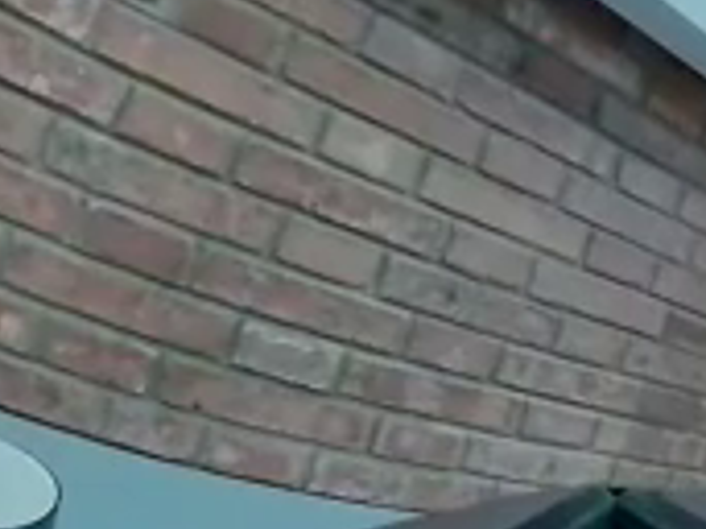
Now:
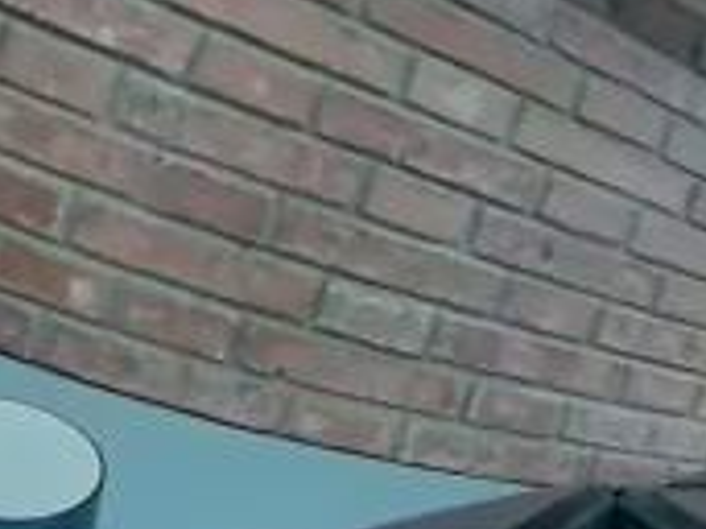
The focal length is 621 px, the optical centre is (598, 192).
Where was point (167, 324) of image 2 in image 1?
[90, 358]
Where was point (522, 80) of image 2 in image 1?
[429, 136]
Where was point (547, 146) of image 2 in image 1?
[451, 197]
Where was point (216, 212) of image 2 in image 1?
[139, 255]
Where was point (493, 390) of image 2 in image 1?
[398, 425]
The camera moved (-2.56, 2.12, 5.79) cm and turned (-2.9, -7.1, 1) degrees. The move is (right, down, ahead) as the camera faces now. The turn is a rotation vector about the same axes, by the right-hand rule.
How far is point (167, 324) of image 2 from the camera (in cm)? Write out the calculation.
Match in image 1: (90, 358)
Lens distortion: too large to triangulate
Depth by eye ≈ 49.7 cm
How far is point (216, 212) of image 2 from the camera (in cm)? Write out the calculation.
Match in image 1: (139, 255)
Lens distortion: too large to triangulate
Depth by eye ≈ 51.2 cm
